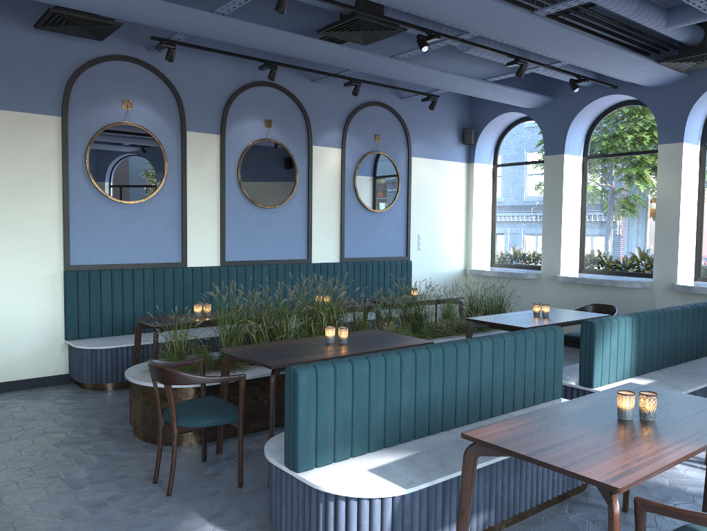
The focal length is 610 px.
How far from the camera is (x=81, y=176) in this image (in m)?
6.22

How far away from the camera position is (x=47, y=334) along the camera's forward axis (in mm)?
6103

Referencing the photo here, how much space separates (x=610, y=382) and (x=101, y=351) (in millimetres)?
4565

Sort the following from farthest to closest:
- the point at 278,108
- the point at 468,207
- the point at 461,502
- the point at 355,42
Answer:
the point at 468,207 → the point at 278,108 → the point at 355,42 → the point at 461,502

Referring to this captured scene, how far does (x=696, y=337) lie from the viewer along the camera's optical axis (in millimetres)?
5571

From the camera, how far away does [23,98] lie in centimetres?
585

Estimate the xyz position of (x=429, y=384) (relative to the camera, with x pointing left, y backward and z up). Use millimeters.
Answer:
(-426, -3421, -662)

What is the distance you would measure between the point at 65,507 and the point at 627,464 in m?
3.00

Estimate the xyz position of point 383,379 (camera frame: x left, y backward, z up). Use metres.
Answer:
(-0.16, -3.19, -0.59)

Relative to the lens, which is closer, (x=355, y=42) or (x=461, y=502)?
(x=461, y=502)

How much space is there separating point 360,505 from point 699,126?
6926 mm

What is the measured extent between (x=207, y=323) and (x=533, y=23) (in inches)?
158

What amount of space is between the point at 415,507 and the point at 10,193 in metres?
5.00

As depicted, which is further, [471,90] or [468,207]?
[468,207]

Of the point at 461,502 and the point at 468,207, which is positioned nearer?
the point at 461,502

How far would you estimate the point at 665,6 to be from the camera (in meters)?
6.24

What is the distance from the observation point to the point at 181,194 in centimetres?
688

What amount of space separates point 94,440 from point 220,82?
14.0 ft

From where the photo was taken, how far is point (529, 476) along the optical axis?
335 centimetres

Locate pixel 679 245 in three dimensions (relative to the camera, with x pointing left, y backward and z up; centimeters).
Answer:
(-392, -738, 24)

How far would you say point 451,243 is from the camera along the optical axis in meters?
9.71

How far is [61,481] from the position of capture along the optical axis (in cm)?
385

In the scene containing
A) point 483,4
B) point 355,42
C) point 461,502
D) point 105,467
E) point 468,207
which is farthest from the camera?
point 468,207
